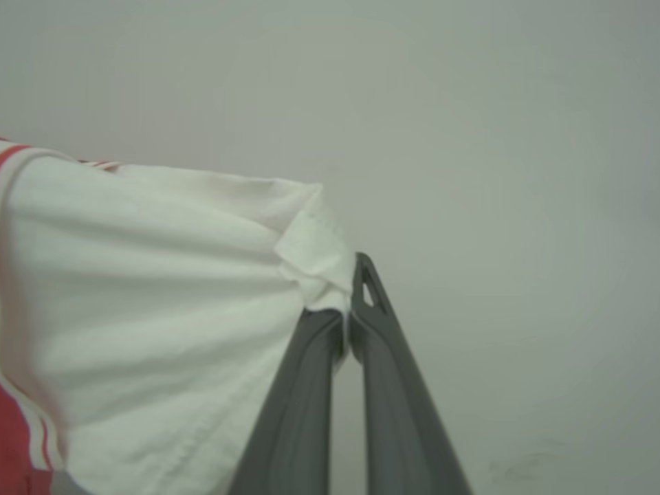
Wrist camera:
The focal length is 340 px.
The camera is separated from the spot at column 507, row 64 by 0.298 m.
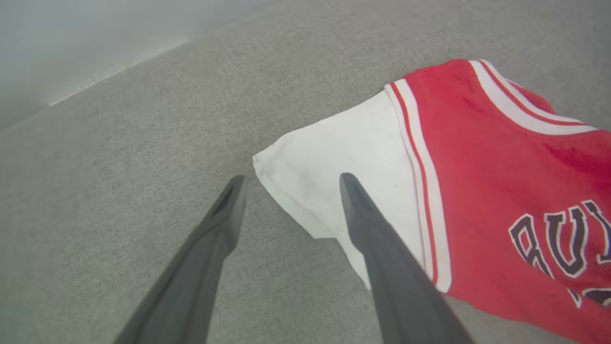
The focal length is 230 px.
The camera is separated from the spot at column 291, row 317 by 0.160 m.
